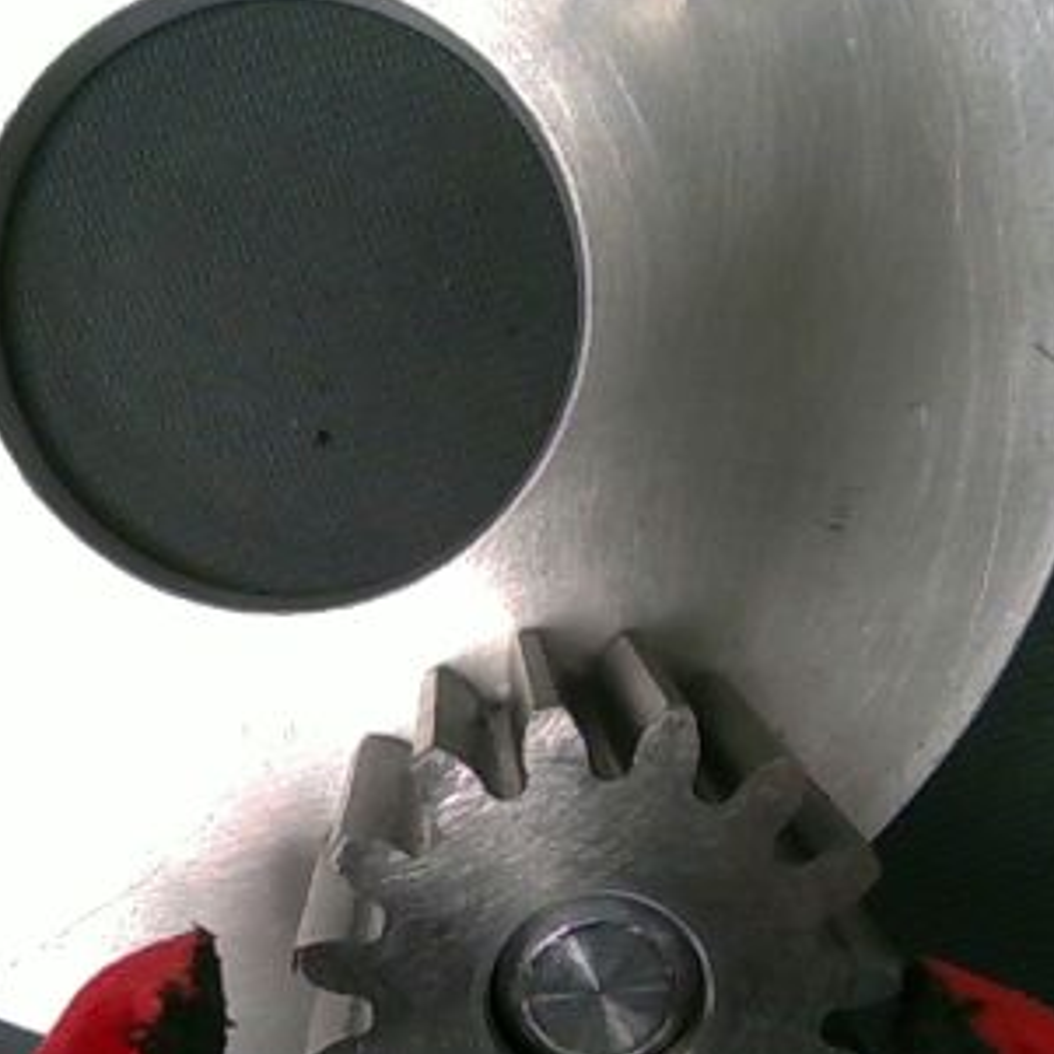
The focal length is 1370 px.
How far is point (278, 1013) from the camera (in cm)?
12.0
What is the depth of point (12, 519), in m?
0.112
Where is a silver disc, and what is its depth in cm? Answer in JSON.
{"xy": [15, 761], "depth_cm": 11.6}
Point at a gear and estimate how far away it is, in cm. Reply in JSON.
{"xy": [586, 936], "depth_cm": 8.9}
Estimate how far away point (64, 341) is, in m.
0.115
